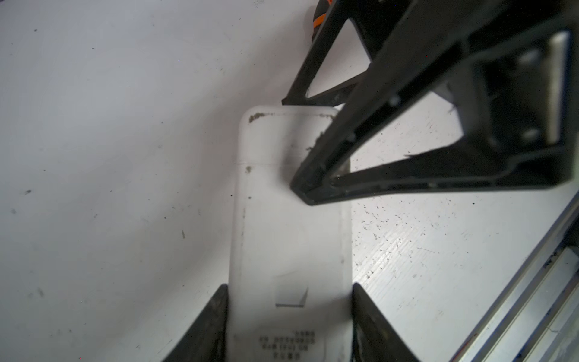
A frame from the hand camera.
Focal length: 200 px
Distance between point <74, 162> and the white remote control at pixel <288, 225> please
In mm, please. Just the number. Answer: 307
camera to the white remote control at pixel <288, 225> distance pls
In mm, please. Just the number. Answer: 89
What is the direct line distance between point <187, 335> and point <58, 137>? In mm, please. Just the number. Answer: 327
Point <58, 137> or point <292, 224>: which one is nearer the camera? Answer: point <292, 224>
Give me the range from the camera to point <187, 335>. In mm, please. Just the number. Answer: 66
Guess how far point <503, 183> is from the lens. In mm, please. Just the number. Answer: 63
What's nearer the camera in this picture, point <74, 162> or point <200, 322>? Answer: point <200, 322>
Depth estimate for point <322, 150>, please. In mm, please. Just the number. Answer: 68
